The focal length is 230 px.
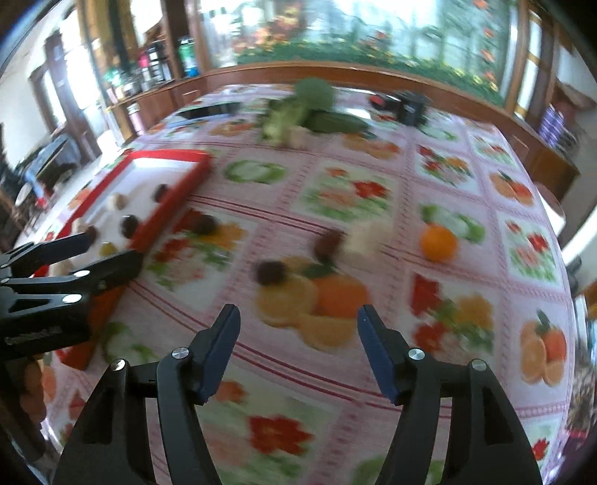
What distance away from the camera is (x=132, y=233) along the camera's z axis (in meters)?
0.208

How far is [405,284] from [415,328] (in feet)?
0.126

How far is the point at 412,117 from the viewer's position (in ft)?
1.071

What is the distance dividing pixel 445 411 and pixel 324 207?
21.0 centimetres

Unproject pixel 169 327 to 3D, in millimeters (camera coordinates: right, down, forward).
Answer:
(-103, 64, 159)

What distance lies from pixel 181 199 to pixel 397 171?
26.1cm

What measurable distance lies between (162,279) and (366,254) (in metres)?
0.177

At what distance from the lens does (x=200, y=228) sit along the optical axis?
20.5 cm

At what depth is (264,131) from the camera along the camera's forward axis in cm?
30.4

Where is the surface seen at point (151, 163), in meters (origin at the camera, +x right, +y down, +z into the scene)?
(-0.236, -0.140, 0.301)

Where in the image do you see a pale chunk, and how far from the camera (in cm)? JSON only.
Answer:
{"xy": [368, 235], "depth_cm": 16.9}

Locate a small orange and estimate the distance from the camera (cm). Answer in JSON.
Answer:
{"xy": [438, 243], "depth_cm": 16.3}

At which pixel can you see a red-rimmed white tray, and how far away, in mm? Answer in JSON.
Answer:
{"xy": [170, 203], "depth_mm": 215}

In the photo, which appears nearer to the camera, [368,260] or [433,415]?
[433,415]

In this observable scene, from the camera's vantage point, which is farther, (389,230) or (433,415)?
(389,230)

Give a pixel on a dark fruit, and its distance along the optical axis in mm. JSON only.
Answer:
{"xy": [204, 225], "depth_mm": 204}

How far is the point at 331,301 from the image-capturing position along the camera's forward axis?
16.8 centimetres

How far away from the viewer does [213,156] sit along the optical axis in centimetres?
30.2

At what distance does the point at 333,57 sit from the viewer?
85.0cm

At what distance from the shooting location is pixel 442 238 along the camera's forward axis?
0.162 metres

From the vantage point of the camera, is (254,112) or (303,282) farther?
(254,112)
